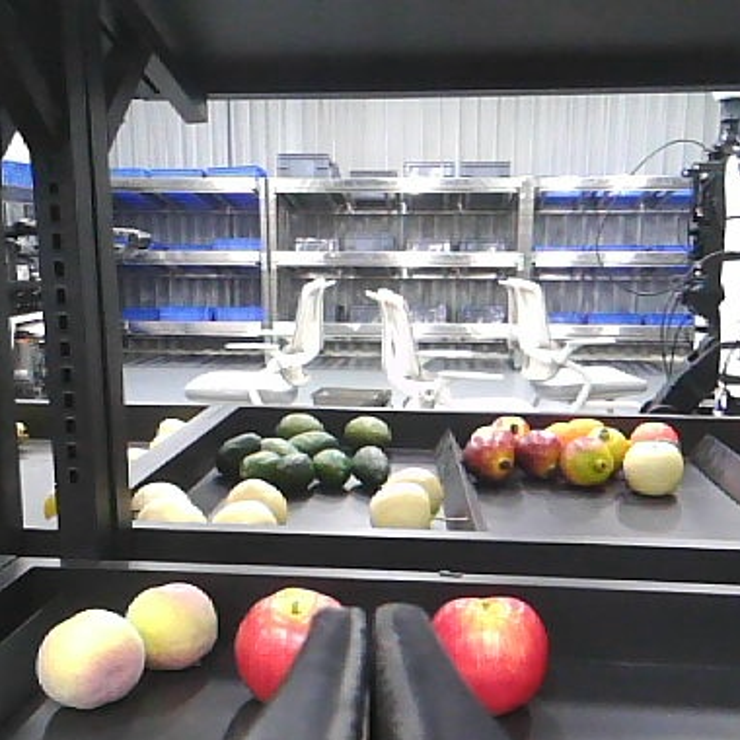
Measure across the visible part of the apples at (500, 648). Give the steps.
Actual size ≈ 8.7 cm
Edge pixels: (471, 599), (530, 697)
Apparent size = √((530 - 471)² + (697 - 599)²) = 114 px
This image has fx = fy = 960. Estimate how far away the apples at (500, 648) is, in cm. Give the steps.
Depth = focal length · actual size / apparent size = 960 · 8.7 / 114 = 73.3 cm
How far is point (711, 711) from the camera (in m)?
0.769
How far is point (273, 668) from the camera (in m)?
0.736
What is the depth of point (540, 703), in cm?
78.1
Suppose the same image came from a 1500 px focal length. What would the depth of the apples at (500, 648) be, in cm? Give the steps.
Depth = focal length · actual size / apparent size = 1500 · 8.7 / 114 = 114.5 cm
